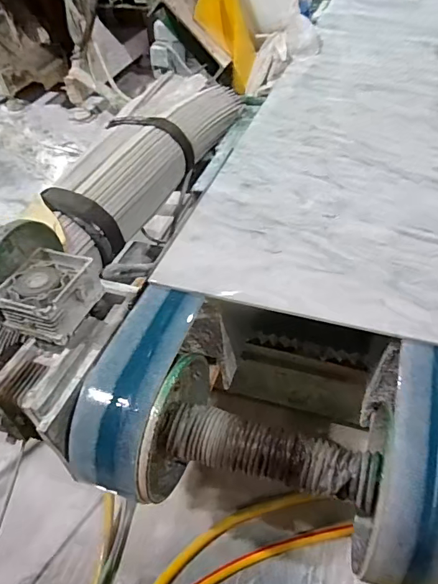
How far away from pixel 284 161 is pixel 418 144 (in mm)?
358

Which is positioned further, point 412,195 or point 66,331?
point 412,195

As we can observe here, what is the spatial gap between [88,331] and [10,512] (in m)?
0.76

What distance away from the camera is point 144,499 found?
0.69m

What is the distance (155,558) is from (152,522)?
0.09m

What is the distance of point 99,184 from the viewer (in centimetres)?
119.9

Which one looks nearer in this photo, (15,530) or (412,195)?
(412,195)

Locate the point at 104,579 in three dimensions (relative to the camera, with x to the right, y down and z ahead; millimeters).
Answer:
(-294, 741, 1100)

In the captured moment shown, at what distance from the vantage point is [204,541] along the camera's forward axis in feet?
3.81

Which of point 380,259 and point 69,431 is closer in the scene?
point 69,431

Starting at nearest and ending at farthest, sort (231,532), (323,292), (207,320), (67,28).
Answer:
(323,292)
(207,320)
(231,532)
(67,28)

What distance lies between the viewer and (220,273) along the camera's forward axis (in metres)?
0.81

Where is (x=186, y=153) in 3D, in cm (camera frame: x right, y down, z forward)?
(-9.3, -40.2, 128.9)

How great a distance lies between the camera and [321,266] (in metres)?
0.80

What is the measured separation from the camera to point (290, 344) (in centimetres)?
118.3

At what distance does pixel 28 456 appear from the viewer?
1.27 metres

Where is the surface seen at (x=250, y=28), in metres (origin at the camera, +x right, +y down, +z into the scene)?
(0.109, -0.887, 1.497)

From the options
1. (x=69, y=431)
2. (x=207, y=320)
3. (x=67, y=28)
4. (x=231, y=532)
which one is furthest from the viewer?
(x=67, y=28)

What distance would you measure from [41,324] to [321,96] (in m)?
1.08

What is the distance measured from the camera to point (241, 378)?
1.31 m

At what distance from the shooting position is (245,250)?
84.5cm

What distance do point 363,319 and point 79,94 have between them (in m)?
2.51

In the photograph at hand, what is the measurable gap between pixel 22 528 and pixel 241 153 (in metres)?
1.18
